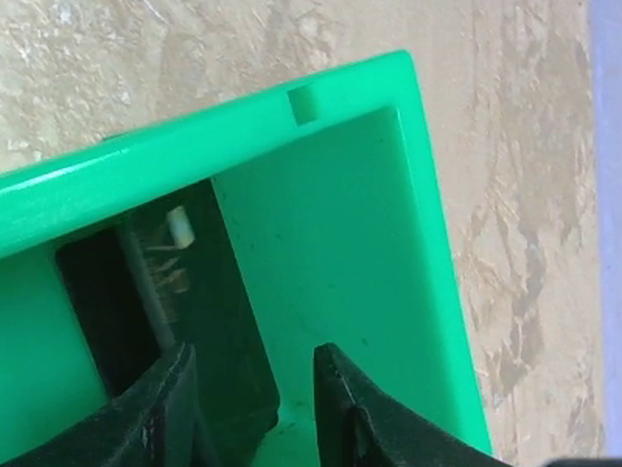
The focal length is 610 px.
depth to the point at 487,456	8.0cm
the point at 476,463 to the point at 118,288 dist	11.7cm
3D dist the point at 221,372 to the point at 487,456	11.2cm
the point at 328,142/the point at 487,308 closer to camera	The point at 328,142
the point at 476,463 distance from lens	7.7cm
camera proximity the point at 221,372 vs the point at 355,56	The point at 221,372
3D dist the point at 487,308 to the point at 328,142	18.9cm
